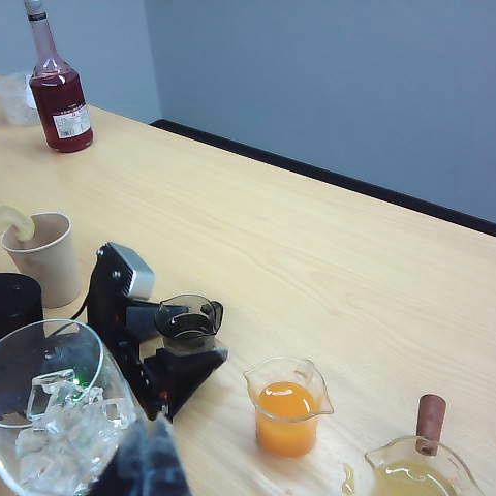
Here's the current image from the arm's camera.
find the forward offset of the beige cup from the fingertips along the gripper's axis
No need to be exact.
36 cm

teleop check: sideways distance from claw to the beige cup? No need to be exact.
16 cm to the left

